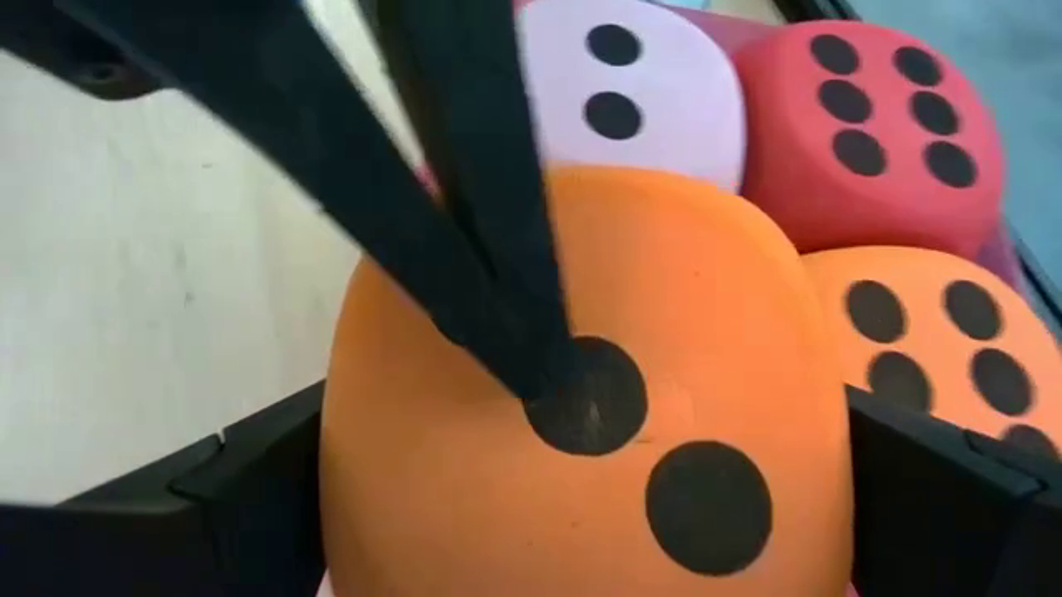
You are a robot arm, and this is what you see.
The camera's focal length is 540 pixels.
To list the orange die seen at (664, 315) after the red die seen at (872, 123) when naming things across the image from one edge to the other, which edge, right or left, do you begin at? right
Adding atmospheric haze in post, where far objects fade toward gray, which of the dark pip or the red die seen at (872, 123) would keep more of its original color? the dark pip
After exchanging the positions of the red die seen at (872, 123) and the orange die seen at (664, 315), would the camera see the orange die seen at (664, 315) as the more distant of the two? yes
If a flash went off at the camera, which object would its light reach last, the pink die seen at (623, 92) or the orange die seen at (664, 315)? the pink die
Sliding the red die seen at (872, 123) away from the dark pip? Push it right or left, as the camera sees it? right
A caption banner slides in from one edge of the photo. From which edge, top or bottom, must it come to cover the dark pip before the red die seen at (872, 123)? bottom
